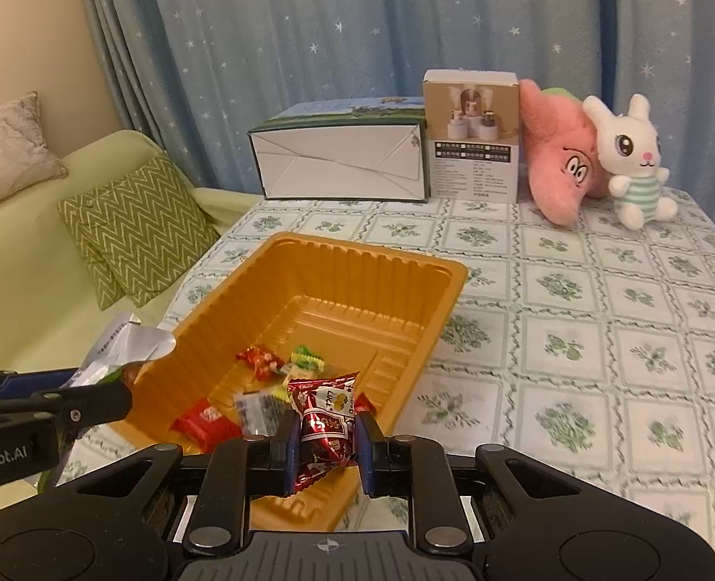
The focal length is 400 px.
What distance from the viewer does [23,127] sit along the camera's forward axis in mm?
884

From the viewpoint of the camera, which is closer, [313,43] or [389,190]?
[389,190]

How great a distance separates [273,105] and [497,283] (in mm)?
891

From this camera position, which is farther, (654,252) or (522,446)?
(654,252)

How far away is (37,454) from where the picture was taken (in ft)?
0.30

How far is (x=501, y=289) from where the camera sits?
41.2cm

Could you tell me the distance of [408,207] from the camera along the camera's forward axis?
1.903 feet

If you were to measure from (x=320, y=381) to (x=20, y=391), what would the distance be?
0.480 ft

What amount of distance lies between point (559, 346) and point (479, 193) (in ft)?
0.97

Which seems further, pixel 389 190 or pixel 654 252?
pixel 389 190

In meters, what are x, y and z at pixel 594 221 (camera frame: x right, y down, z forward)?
(0.341, -0.105, 0.504)

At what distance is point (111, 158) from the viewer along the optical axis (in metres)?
1.10

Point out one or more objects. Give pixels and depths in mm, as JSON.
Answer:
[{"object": "orange plastic tray", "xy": [372, 270], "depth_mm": 391}, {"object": "dark red snack packet", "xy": [322, 426], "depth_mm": 133}]

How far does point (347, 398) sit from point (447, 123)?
0.48 metres

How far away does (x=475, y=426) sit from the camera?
295 millimetres

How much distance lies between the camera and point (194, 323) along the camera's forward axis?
338 mm

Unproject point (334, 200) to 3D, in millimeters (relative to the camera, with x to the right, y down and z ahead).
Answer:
(-35, -142, 623)

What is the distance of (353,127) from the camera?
1.784 ft
